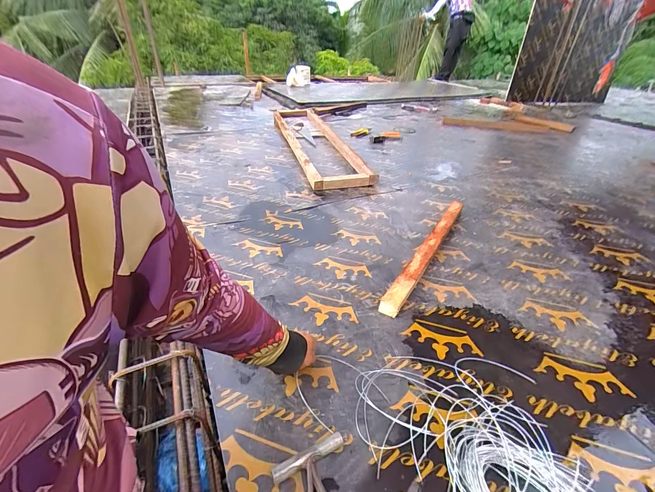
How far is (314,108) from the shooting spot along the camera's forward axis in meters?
2.399

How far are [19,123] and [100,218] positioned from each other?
3.9 cm

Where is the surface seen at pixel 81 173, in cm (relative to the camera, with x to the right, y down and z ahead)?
(-9.3, -2.8, 11.6)

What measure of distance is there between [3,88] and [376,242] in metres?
0.967

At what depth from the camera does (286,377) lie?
596 millimetres

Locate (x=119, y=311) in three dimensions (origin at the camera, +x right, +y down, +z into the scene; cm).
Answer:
(-11.1, 3.5, 16.3)

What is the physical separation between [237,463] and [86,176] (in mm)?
510

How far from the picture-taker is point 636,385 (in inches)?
24.20

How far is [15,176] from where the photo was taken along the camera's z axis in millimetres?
99

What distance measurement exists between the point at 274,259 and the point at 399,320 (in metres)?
0.405

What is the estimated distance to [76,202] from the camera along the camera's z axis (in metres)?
0.116

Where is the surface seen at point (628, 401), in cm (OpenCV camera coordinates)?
(57.5, 29.7, 58.6)

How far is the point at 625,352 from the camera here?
67.8 cm

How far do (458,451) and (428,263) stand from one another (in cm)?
49.5

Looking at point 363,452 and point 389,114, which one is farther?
point 389,114

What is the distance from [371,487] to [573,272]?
33.17 inches

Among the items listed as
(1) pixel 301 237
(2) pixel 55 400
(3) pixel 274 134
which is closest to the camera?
(2) pixel 55 400

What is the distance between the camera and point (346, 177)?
1335 mm

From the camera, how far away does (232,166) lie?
4.961ft

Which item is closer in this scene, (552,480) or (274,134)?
(552,480)

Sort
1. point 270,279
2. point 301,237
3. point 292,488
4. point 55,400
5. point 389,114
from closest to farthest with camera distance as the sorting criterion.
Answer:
1. point 55,400
2. point 292,488
3. point 270,279
4. point 301,237
5. point 389,114

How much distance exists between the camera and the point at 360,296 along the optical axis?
79.6 centimetres
